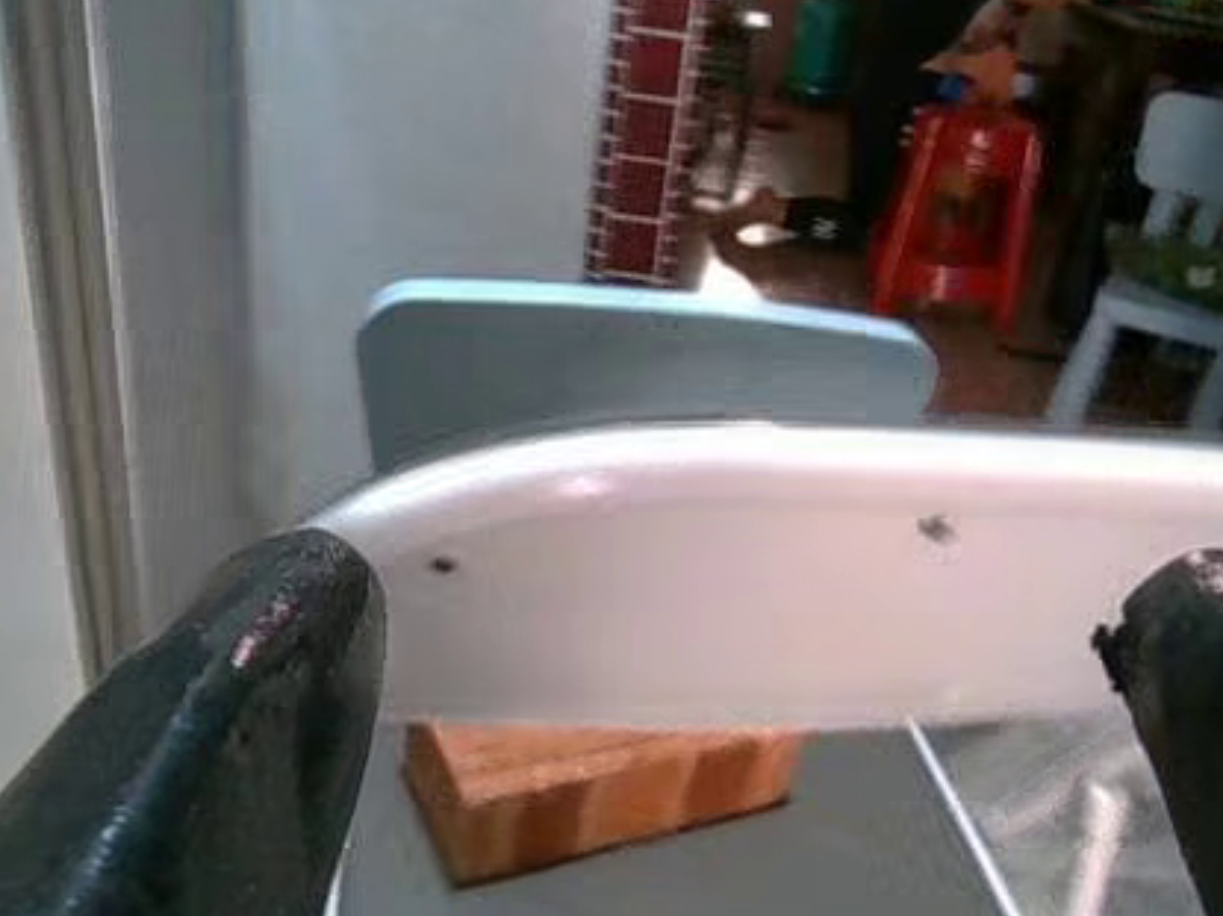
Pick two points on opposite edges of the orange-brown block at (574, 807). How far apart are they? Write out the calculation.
Physical size ≈ 19.8 cm
Opposite edges: (416, 803), (760, 812)
Size in pixels = √((760 − 416)² + (812 − 803)²) = 344 px
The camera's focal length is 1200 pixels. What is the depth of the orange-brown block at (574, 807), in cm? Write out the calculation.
Distance from the camera = focal length × physical size / size in pixels = 1200 × 19.8 / 344 = 69.1 cm
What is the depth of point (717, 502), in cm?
33.4
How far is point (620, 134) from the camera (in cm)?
99.4
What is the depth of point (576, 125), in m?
0.998
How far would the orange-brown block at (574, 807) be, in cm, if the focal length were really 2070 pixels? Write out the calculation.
Distance from the camera = focal length × physical size / size in pixels = 2070 × 19.8 / 344 = 119.1 cm
